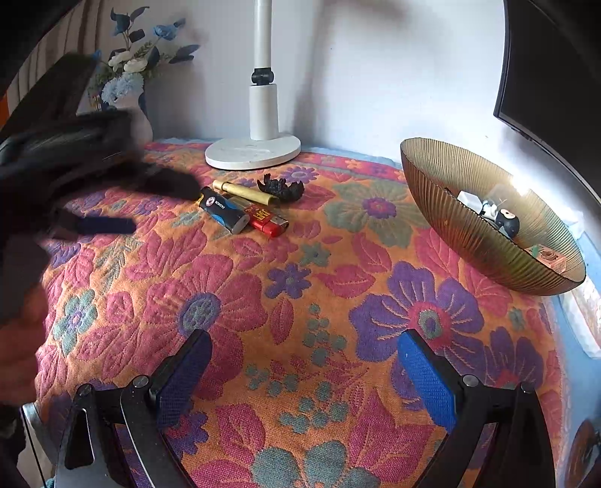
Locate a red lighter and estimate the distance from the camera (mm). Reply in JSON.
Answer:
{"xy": [268, 222], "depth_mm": 201}

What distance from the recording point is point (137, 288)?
15.4cm

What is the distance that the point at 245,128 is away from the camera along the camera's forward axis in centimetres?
41.9

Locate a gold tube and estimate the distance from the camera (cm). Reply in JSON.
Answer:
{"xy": [244, 191], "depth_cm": 22.9}

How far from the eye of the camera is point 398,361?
127mm

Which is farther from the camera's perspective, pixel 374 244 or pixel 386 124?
pixel 386 124

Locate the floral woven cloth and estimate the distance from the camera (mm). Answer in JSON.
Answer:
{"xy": [240, 300], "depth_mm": 155}

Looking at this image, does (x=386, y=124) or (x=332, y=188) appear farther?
(x=386, y=124)

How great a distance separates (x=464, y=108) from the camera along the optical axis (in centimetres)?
25.6

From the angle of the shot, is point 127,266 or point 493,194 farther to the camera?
point 493,194

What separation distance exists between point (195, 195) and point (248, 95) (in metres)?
0.393

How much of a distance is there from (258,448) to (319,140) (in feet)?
1.521

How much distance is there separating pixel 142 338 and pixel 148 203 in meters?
0.193

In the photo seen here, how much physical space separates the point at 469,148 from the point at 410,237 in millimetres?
286

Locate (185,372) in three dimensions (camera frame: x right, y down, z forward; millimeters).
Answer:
(-47, 43, 77)

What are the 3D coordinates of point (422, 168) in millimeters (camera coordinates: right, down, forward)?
(159, -130, 260)

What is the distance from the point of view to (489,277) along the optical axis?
16.3 cm

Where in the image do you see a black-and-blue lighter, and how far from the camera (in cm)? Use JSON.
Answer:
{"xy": [221, 210], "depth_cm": 20.6}

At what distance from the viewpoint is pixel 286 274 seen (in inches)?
6.81

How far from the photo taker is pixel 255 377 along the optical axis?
11.9 centimetres

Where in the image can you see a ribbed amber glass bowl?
(450,222)

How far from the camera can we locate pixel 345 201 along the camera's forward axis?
0.816 feet
